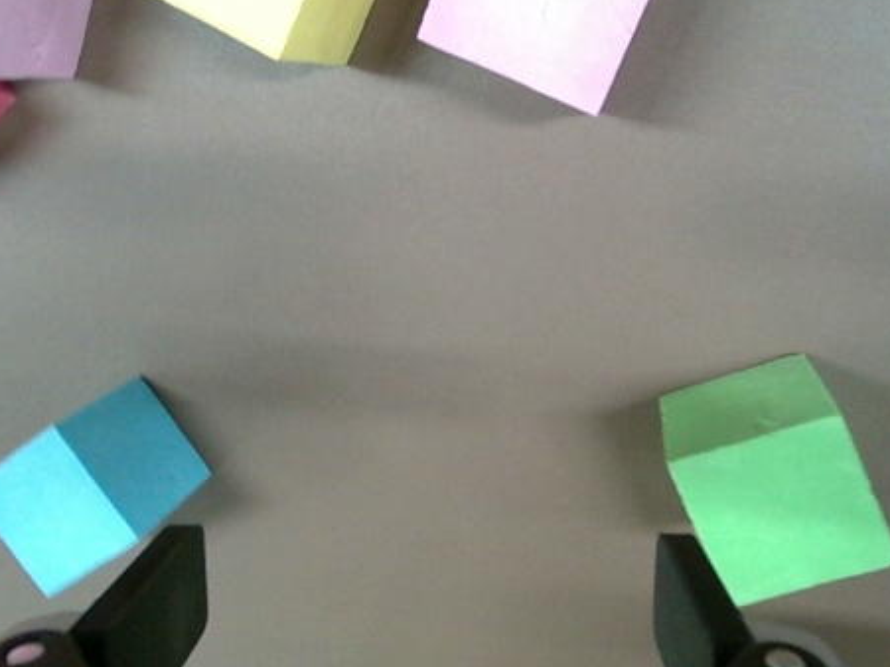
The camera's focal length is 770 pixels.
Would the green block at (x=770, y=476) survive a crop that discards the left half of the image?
yes
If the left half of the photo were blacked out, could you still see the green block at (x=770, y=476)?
yes
